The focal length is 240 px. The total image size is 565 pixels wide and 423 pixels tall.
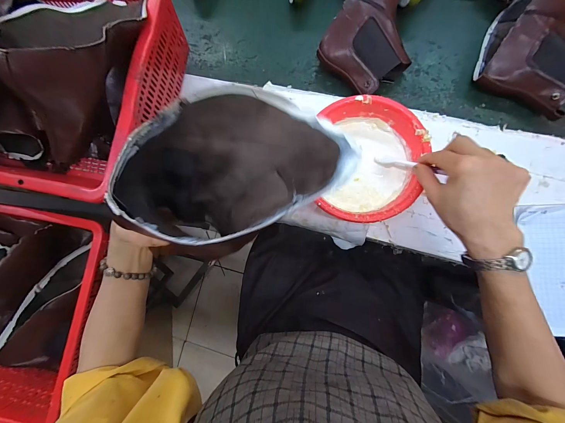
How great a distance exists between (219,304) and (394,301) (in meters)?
0.993

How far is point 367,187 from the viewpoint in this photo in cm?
40.1

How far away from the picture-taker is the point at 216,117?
0.728ft

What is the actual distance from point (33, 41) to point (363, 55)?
50.5 centimetres

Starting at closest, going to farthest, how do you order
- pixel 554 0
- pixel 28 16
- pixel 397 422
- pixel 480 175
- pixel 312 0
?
pixel 397 422 < pixel 480 175 < pixel 28 16 < pixel 554 0 < pixel 312 0

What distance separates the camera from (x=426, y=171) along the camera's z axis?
0.322 meters

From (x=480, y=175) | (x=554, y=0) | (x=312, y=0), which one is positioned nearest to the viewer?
(x=480, y=175)

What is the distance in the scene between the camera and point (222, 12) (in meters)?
0.547

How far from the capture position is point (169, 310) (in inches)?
46.26

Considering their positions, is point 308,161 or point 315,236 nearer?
point 308,161

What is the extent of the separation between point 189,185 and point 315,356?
249 millimetres

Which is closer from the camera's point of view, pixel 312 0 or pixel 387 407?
pixel 387 407

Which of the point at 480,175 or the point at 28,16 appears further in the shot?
the point at 28,16

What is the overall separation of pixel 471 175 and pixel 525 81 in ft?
1.029

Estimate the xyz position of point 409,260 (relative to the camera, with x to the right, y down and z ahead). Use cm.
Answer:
(26.1, 10.0, 48.6)

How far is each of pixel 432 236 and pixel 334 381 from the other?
11.70 inches

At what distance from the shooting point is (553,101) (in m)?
0.395

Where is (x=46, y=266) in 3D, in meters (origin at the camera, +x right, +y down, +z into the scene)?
(-0.452, 0.105, 0.454)

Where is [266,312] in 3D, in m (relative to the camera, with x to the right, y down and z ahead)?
(-0.030, 0.191, 0.450)

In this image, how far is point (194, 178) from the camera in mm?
250

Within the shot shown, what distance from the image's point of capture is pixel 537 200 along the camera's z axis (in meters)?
0.396

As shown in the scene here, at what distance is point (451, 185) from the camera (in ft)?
0.874

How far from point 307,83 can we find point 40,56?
40.4 centimetres
